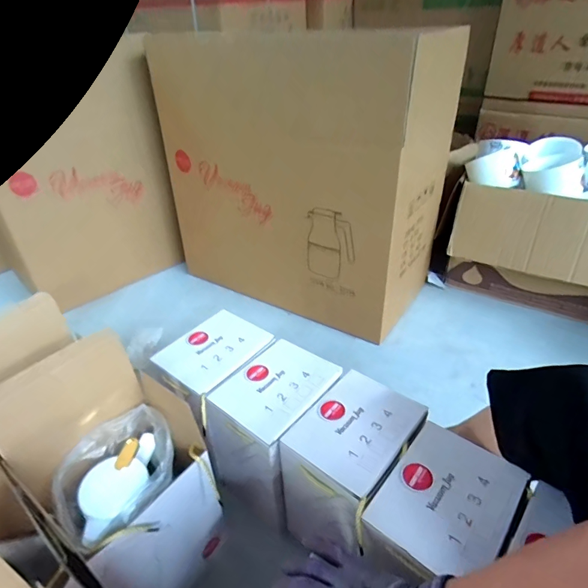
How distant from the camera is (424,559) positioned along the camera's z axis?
471mm

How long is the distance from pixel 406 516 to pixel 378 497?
3.9 centimetres

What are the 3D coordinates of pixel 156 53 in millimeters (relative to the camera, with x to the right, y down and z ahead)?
(-443, -778, 1329)

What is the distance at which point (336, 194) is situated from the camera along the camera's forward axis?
1.271 m

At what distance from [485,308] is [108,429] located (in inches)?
43.49

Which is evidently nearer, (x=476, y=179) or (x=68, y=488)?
(x=68, y=488)

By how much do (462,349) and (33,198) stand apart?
4.206 feet

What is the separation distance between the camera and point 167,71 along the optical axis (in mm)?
1368

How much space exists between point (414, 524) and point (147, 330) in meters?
0.971

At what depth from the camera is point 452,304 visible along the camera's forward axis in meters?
1.286

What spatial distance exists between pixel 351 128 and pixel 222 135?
22.27 inches

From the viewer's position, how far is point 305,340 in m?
1.218

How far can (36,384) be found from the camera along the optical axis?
53.5cm

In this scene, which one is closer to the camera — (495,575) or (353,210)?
(495,575)

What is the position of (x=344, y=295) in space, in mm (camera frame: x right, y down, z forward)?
(142, 4, 1150)

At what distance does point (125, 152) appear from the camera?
1.267 meters

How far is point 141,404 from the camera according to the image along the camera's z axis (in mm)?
645

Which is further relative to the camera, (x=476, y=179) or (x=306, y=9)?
(x=306, y=9)

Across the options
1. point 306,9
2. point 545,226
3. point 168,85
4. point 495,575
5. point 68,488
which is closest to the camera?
point 495,575

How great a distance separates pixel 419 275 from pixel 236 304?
578mm

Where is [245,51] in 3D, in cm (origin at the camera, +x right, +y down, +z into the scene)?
(-16.7, -83.0, 140.7)

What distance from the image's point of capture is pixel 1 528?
1.717 feet

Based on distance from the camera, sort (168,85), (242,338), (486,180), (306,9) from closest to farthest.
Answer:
1. (242,338)
2. (486,180)
3. (168,85)
4. (306,9)
